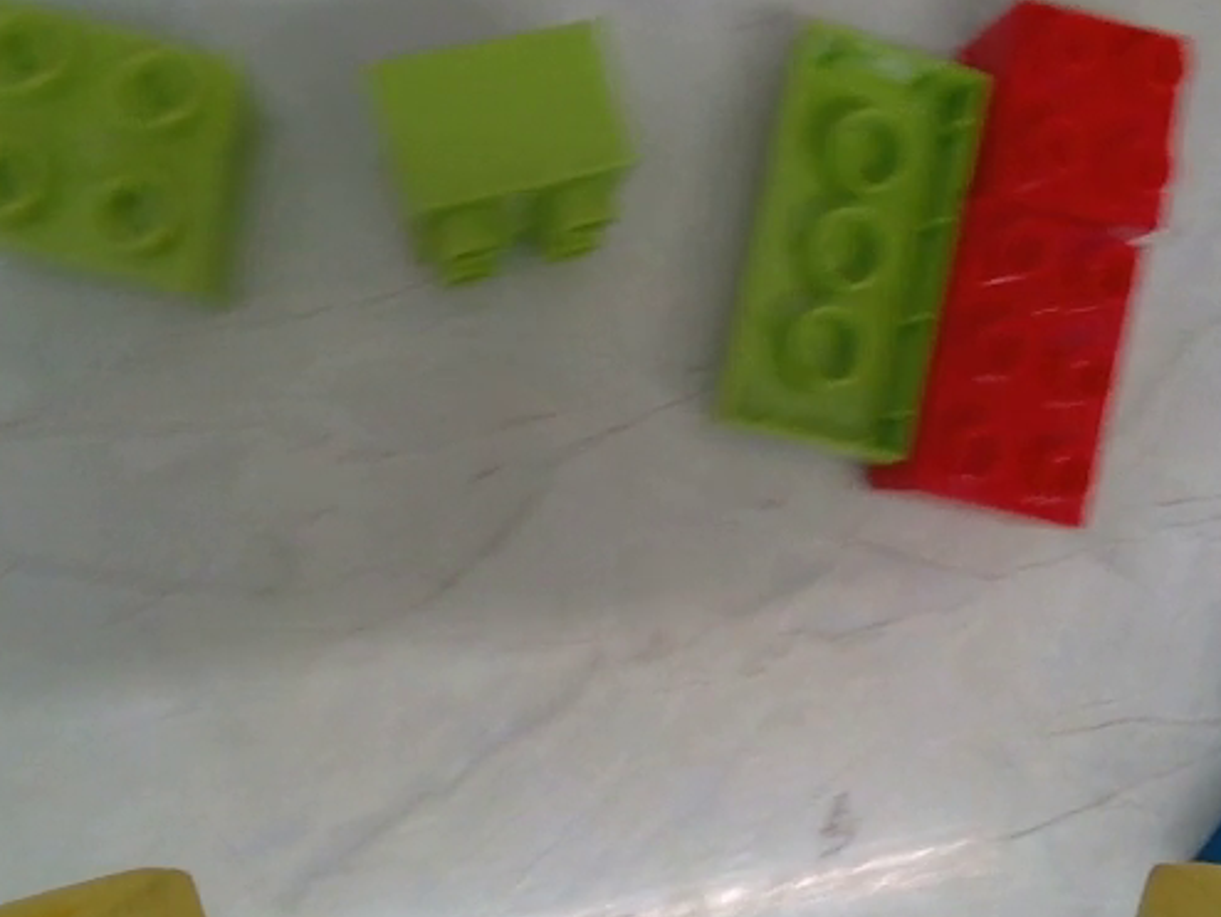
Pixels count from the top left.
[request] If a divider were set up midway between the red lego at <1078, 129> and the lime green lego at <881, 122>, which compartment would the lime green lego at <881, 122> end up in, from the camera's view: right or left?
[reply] left
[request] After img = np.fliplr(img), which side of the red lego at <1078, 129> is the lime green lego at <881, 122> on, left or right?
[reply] right
